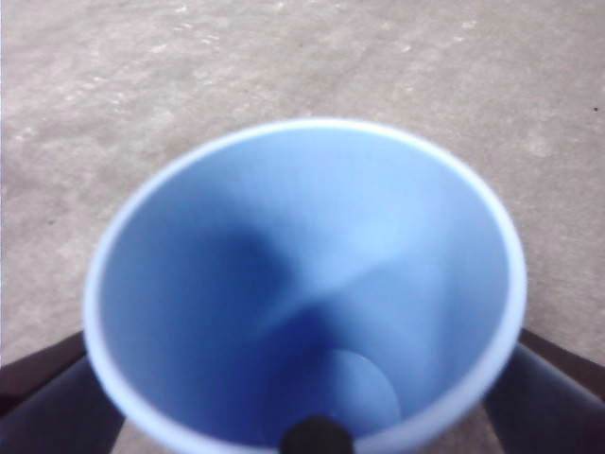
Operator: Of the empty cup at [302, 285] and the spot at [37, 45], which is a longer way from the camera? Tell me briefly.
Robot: The spot at [37, 45], by depth.
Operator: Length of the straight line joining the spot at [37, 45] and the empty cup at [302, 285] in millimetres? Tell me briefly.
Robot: About 434 mm, straight-line.
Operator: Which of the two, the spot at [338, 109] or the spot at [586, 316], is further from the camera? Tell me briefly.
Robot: The spot at [338, 109], it's more distant.
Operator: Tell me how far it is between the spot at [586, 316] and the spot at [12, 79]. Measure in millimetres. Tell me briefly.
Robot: Around 458 mm, point to point.
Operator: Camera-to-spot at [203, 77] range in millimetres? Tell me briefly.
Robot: The depth is 348 mm.
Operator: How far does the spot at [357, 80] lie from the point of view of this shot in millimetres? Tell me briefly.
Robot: 324 mm.
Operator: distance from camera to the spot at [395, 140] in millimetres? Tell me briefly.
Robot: Around 101 mm.
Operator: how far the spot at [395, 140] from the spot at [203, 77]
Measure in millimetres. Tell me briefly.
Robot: roughly 287 mm
